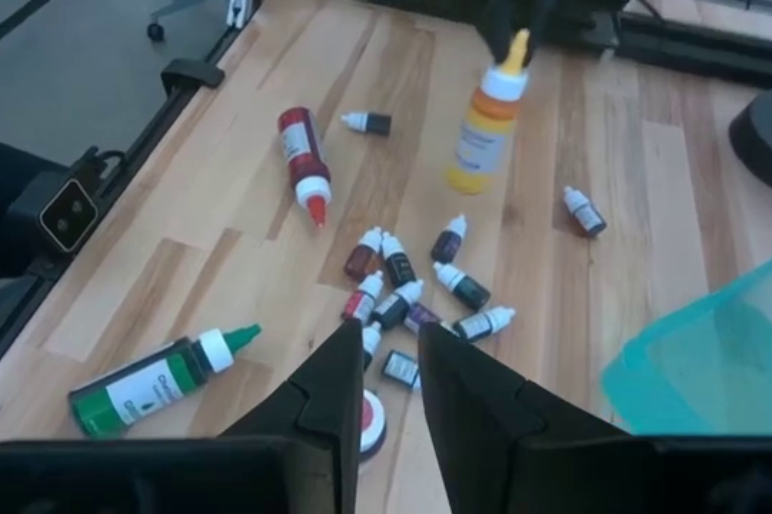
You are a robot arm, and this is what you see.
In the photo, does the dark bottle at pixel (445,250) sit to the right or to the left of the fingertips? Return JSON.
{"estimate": "right"}
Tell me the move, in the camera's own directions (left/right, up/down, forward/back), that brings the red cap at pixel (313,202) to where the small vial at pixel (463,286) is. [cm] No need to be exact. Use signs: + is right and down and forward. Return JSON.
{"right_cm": 11, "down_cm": 7, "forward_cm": -3}
